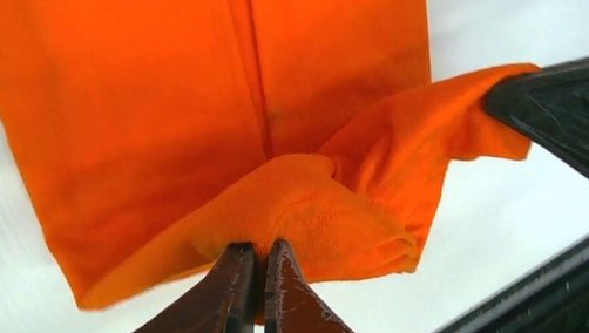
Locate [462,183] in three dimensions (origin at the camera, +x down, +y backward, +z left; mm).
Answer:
(11, -329, -110)

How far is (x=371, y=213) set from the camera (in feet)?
0.55

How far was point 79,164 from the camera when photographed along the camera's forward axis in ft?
0.69

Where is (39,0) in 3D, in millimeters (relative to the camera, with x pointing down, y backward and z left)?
(-63, -189, 97)

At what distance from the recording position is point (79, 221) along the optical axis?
0.21 meters

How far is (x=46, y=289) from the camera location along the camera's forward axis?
22.0 centimetres

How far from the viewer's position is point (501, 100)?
0.20m

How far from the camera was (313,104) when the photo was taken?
0.843 feet

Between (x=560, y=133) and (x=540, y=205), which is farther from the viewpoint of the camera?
(x=540, y=205)

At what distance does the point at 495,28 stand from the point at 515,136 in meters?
0.13

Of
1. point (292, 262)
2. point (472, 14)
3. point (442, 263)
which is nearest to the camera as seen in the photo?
point (292, 262)

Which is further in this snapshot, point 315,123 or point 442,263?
point 442,263

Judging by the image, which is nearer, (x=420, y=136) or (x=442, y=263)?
(x=420, y=136)

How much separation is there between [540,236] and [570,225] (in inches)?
1.43

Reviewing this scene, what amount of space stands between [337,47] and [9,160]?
0.16 metres

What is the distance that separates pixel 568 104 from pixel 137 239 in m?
0.18

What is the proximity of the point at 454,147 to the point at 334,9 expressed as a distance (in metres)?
0.09

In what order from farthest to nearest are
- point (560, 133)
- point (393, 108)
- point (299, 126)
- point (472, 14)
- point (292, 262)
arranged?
point (472, 14), point (299, 126), point (393, 108), point (560, 133), point (292, 262)

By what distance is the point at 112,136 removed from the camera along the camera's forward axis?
21.3 cm

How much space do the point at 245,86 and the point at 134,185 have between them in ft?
0.22

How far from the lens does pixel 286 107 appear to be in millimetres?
249

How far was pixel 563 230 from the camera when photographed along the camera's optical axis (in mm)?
398

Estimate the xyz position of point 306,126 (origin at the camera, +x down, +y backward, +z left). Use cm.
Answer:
(-2.1, -25.7, -0.6)
